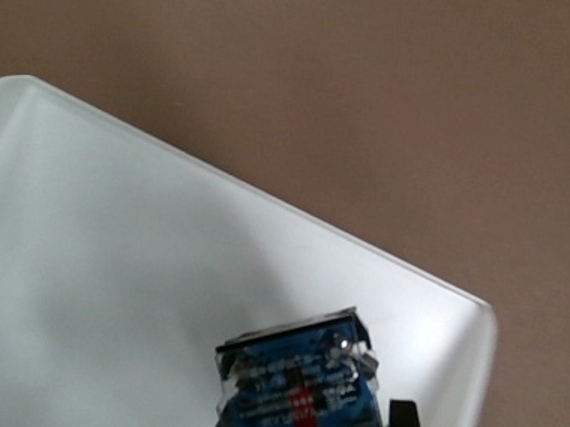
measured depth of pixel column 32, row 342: 29 centimetres
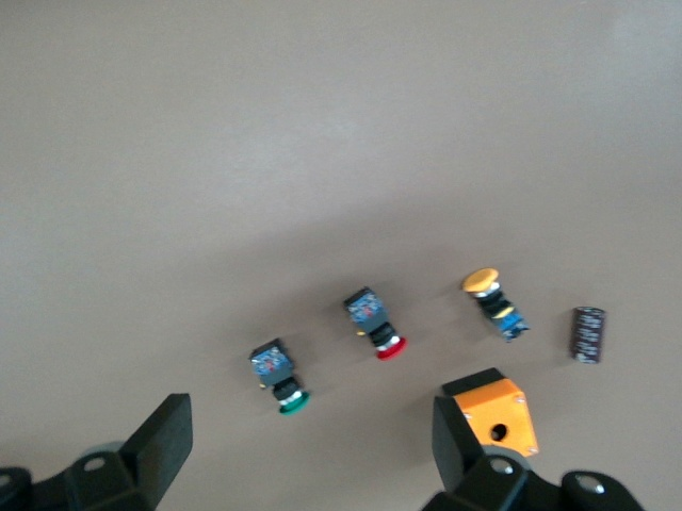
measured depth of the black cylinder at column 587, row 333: 48 centimetres
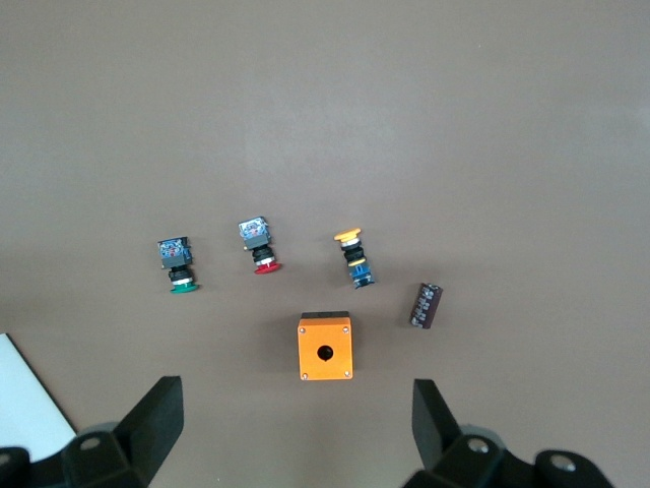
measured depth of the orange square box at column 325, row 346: 55 centimetres
